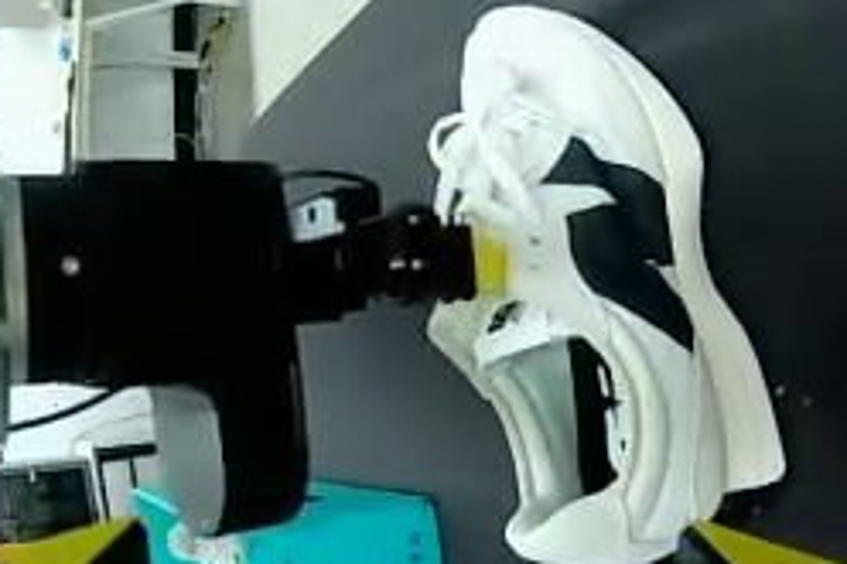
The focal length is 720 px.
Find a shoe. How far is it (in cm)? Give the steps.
Location: (572, 162)
Edges: (430, 326), (703, 249)
Span in pixels = sqrt((703 - 430)^2 + (326 - 249)^2) = 284 px
Physical span: about 13.0 cm
Distance from the camera = focal length * physical span / span in pixels = 720 * 13.0 / 284 = 33.0 cm
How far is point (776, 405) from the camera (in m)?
0.291
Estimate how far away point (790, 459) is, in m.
0.284
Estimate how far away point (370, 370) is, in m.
0.600
